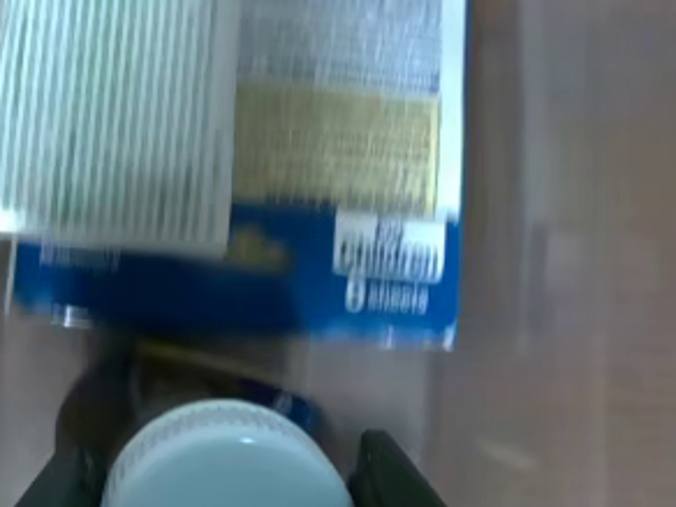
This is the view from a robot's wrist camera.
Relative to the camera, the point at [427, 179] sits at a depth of 176 millimeters.
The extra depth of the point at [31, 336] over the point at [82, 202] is 50 millimeters.
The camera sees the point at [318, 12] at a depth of 171 millimeters.
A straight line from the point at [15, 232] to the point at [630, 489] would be 179 millimeters long.
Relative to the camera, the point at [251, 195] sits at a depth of 162 millimeters.
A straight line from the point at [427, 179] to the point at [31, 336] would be 103 millimeters long.
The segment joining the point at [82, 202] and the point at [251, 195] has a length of 43 millimeters.
